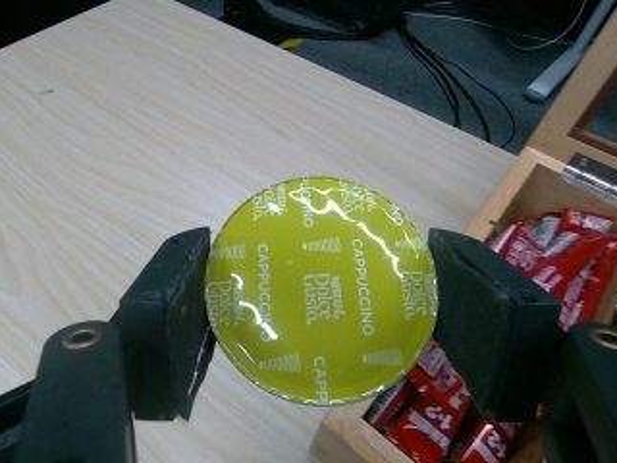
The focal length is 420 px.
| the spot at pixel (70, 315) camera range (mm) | 274 |
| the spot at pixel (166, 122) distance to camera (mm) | 394 |
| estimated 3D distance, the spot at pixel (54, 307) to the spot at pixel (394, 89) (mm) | 1421 |
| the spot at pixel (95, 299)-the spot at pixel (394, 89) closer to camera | spot at pixel (95, 299) |
